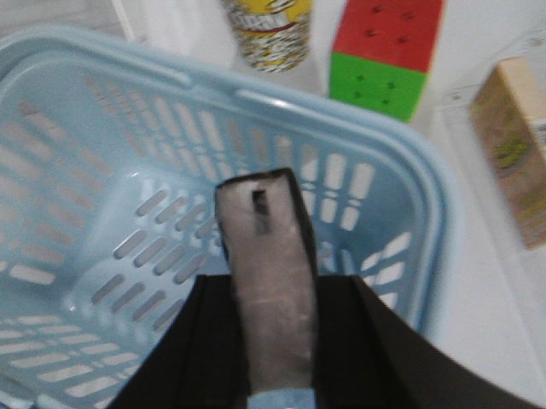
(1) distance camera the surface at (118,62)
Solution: 28.1 cm.
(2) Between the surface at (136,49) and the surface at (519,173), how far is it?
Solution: 33.0 cm.
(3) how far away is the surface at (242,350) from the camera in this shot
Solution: 8.6 cm.
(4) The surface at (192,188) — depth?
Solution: 43.0 cm.
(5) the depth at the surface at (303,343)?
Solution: 9.3 cm.
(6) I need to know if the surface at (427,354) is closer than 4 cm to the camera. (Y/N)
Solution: N.
